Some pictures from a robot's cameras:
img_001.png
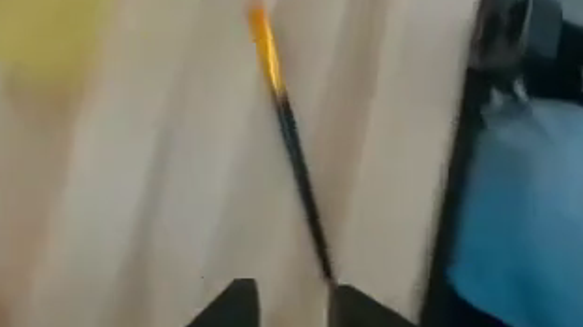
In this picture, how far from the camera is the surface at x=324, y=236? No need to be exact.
0.38m
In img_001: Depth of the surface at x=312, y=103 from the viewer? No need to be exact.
0.38m
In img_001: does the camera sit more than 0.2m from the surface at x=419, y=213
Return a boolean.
True
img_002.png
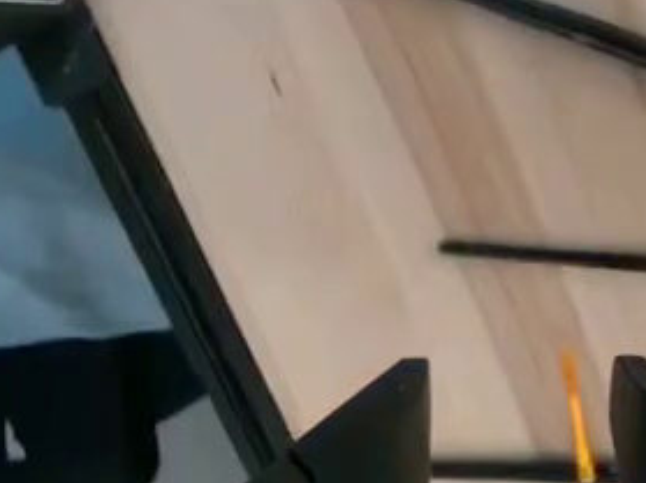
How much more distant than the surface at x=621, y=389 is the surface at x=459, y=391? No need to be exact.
0.11m
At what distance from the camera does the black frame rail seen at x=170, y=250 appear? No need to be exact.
0.24m
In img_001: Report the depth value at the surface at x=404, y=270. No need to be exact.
0.39m
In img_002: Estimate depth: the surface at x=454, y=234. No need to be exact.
0.20m
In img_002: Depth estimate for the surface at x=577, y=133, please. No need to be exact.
0.19m
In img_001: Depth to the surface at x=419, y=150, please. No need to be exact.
0.41m
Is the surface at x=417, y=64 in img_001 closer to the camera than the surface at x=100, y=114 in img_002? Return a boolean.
False
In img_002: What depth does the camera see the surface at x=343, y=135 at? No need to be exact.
0.21m
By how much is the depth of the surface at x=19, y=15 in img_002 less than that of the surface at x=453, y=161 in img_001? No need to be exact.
0.21m
